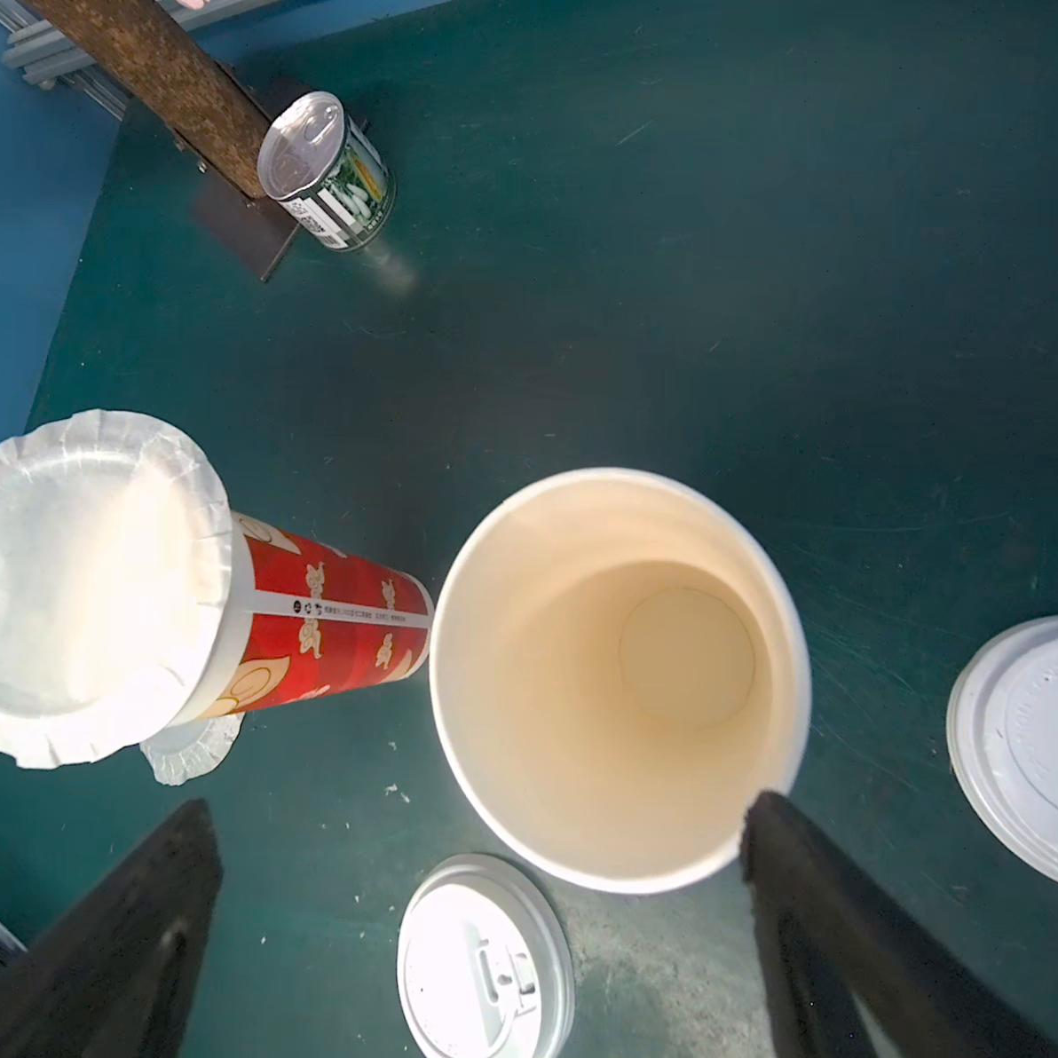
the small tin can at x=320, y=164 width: 0.07 m.
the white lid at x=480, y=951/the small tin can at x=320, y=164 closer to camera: The white lid.
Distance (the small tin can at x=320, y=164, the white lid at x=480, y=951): 0.43 m.
